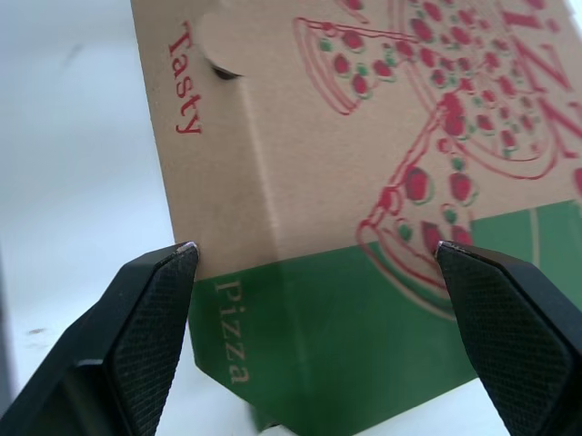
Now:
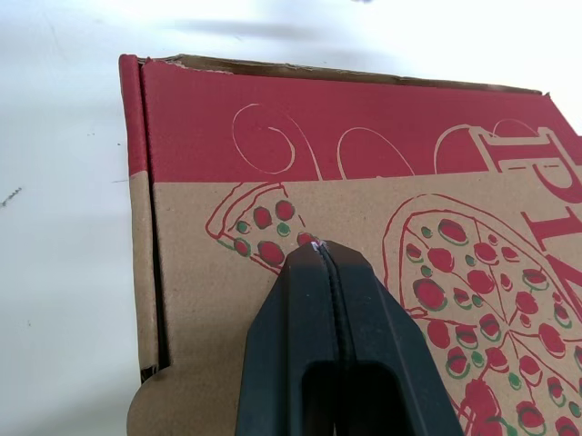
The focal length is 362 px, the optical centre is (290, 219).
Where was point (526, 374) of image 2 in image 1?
[486, 100]
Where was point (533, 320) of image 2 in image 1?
[496, 71]
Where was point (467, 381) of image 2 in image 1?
[445, 92]
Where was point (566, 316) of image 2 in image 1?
[520, 76]
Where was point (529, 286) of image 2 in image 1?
[496, 50]
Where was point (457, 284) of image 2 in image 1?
[443, 31]
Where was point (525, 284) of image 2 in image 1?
[493, 48]
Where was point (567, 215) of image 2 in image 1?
[530, 14]
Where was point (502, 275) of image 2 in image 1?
[477, 36]
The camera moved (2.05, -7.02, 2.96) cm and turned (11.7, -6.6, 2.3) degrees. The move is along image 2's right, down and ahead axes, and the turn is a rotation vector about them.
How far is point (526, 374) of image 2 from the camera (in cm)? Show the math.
Match in image 1: (486, 100)
Lens distortion: small
Without the rotation = (486, 100) rotated by (-11.7, 6.6, -2.3) degrees = (529, 164)
Shift in y = 164 − 374 = -210 px
Pixels from centre = 164 − 219 = -55 px
Depth = (focal length × move down − pixels from centre × move ahead) / shift = (362 × (-7.02) − (-55) × 2.96) / (-210) = (-2541.24 − (-162.8)) / (-210) = -2378.44 / (-210) = 11.3 cm
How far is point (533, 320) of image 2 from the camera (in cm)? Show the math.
Match in image 1: (496, 71)
Lens distortion: small
Without the rotation = (496, 71) rotated by (-11.7, 6.6, -2.3) degrees = (535, 135)
Shift in y = 135 − 320 = -185 px
Pixels from centre = 135 − 219 = -84 px
Depth = (focal length × move down − pixels from centre × move ahead) / shift = (362 × (-7.02) − (-84) × 2.96) / (-185) = (-2541.24 − (-248.64)) / (-185) = -2292.6 / (-185) = 12.4 cm
